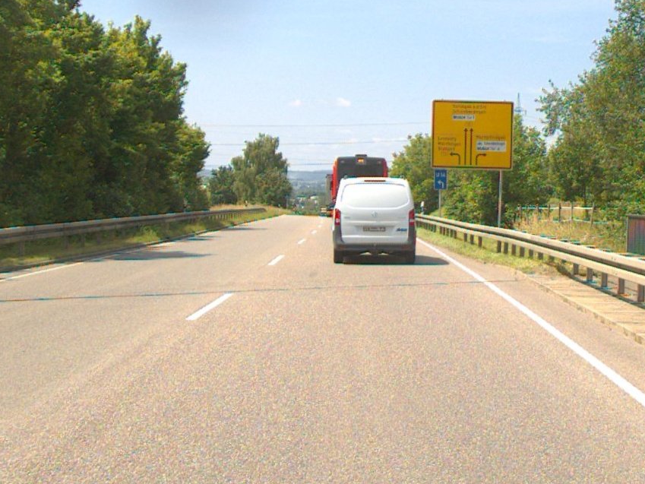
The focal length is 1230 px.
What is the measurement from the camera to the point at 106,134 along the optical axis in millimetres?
49105

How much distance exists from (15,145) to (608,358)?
3016 cm

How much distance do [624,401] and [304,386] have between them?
2525 mm

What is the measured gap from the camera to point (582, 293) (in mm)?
18252

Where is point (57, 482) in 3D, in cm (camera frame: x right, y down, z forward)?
(-140, 122, 670)

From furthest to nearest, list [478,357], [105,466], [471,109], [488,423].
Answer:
[471,109] > [478,357] > [488,423] > [105,466]

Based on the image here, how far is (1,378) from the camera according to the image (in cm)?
1050

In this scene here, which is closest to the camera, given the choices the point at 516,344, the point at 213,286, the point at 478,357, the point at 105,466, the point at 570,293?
the point at 105,466

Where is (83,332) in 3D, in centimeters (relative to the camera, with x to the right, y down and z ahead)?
(-265, 95, 1398)

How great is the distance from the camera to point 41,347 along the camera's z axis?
1262 centimetres

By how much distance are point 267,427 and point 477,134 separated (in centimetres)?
4891

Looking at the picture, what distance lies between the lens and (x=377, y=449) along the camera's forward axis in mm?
7411

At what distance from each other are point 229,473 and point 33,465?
45.2 inches

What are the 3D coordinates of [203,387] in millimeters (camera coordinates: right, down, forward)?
(-945, 1099, 9925)

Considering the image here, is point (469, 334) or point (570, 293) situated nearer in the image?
point (469, 334)

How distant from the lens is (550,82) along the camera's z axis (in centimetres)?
3761

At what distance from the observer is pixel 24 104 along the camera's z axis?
37.1 metres

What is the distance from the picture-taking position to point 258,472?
6825 millimetres

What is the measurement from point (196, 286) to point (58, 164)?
28.1 meters

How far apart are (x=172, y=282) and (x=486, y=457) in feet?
50.8

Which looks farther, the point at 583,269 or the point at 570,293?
the point at 583,269

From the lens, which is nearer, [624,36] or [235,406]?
[235,406]

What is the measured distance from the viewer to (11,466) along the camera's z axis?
23.2ft
